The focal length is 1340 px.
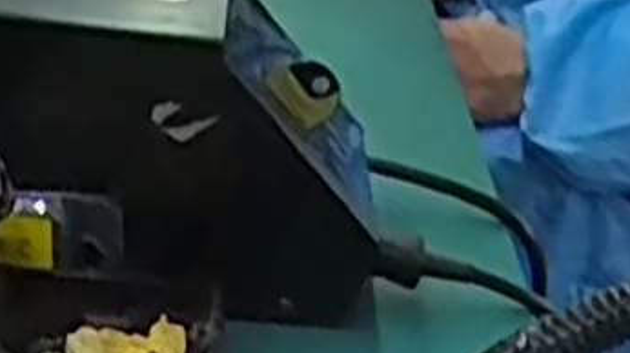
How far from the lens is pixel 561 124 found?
102.1 centimetres

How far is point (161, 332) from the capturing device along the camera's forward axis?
0.412 m

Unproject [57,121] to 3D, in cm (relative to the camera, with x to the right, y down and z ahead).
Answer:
(-8.4, -1.8, 43.5)

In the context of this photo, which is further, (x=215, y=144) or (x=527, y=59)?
(x=527, y=59)

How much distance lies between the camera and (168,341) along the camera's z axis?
1.340 feet

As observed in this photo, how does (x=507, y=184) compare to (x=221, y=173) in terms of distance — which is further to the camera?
(x=507, y=184)

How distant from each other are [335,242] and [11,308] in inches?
4.34

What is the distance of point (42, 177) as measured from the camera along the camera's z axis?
1.447ft

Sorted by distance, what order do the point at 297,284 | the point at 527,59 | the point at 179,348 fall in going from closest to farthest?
1. the point at 179,348
2. the point at 297,284
3. the point at 527,59

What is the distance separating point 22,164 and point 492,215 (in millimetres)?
206

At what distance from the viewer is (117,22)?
0.430 metres

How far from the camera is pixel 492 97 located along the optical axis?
1.069 metres

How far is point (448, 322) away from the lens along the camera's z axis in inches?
19.14

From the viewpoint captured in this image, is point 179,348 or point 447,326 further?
point 447,326

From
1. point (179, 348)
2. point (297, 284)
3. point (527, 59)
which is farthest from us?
point (527, 59)

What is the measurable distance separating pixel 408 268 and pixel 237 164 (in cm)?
8.1

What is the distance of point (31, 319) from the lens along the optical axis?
418 mm

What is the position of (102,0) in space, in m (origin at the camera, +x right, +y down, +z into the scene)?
(-0.070, -0.058, 0.443)

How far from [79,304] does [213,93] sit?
3.13 inches

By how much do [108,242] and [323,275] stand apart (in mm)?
78

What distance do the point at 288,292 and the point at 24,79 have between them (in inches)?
4.48

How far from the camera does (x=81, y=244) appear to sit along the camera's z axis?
1.403 ft

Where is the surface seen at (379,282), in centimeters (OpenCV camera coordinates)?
(2.4, 3.9, 49.1)
